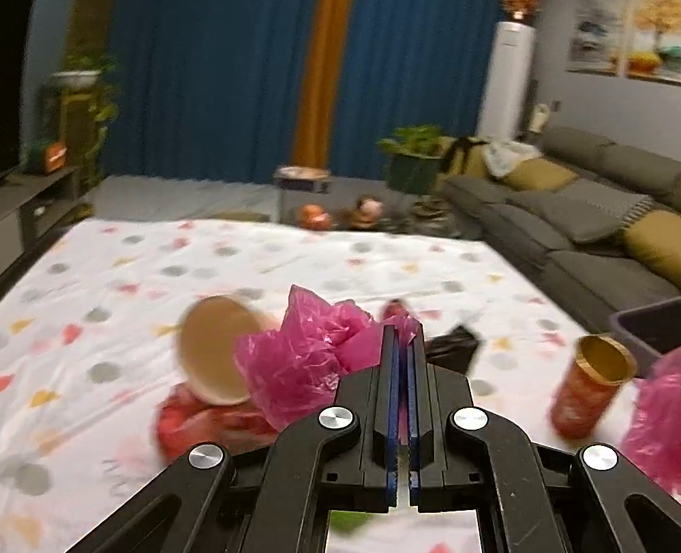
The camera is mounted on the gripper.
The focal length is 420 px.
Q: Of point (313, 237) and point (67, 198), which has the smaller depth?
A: That would be point (313, 237).
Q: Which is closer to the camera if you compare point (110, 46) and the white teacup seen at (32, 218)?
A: I can't find the white teacup in this picture.
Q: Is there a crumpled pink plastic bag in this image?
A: Yes
